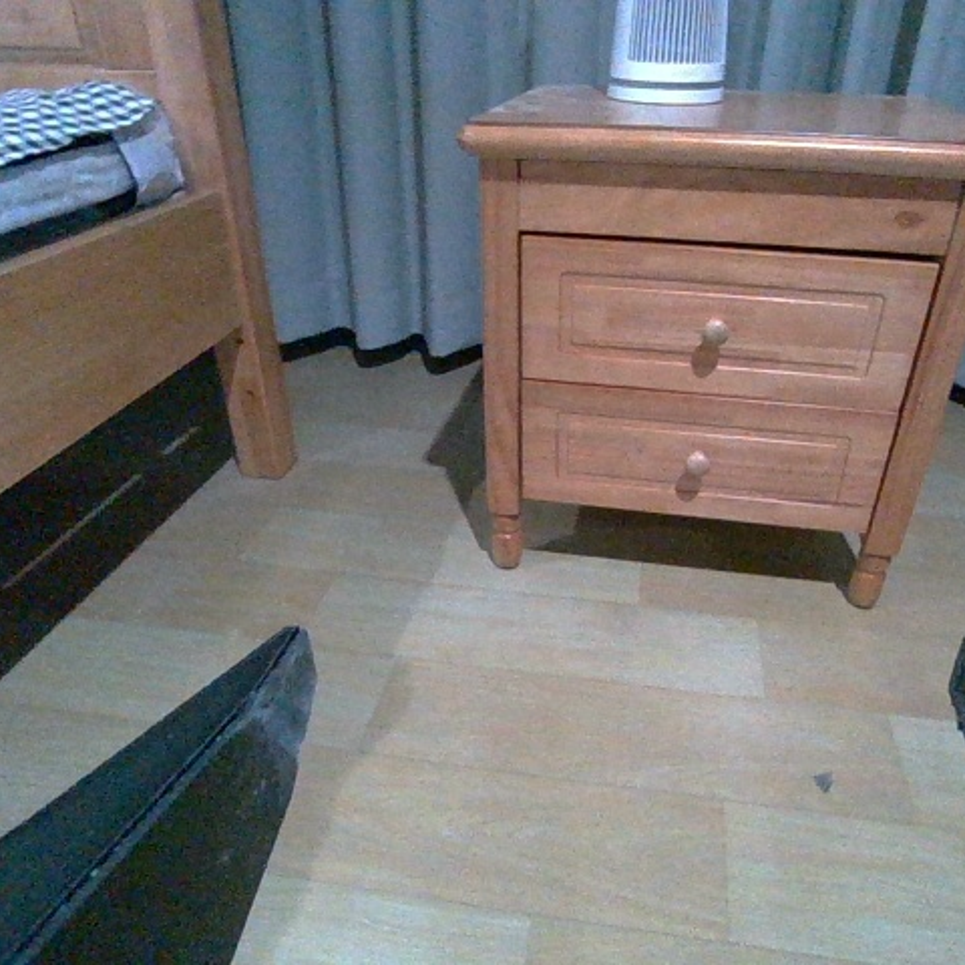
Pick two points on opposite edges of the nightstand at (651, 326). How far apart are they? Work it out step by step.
Real size ~ 42.9 cm
Edges: (486, 308), (956, 360)
Size in pixels = sqrt((956 - 486)**2 + (360 - 308)**2) = 473 px
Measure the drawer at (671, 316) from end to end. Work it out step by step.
Real size ~ 36.6 cm
Edges: (521, 304), (920, 338)
Size in pixels = sqrt((920 - 521)**2 + (338 - 304)**2) = 400 px
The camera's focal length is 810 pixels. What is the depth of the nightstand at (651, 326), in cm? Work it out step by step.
Depth = focal length * real size / size in pixels = 810 * 42.9 / 473 = 73.5 cm
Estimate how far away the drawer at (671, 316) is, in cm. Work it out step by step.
Depth = focal length * real size / size in pixels = 810 * 36.6 / 400 = 74.1 cm
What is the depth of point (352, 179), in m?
1.144
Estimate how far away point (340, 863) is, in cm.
61.6
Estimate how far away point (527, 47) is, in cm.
102.0
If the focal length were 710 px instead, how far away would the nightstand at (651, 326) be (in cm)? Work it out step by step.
Depth = focal length * real size / size in pixels = 710 * 42.9 / 473 = 64.4 cm
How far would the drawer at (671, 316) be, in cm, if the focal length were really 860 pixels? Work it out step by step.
Depth = focal length * real size / size in pixels = 860 * 36.6 / 400 = 78.7 cm
